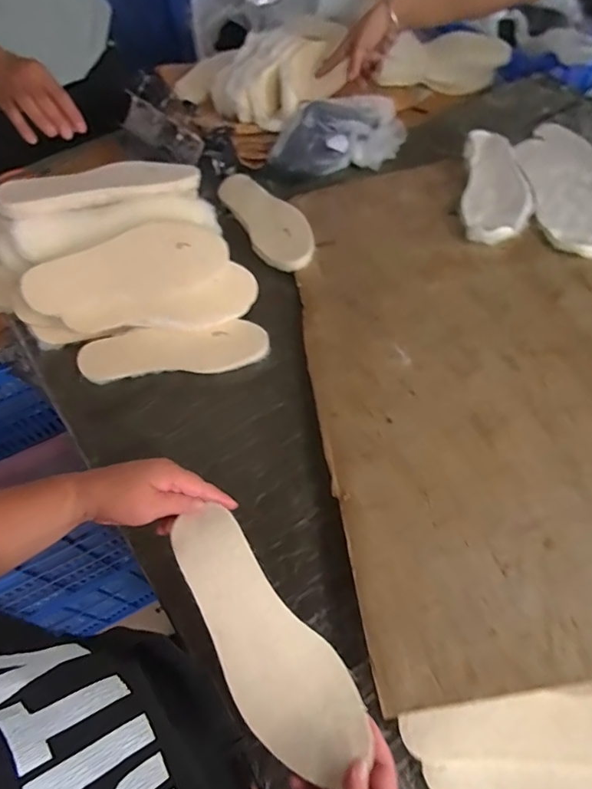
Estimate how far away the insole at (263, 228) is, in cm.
84.3
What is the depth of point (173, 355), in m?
0.717
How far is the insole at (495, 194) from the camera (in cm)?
78.9
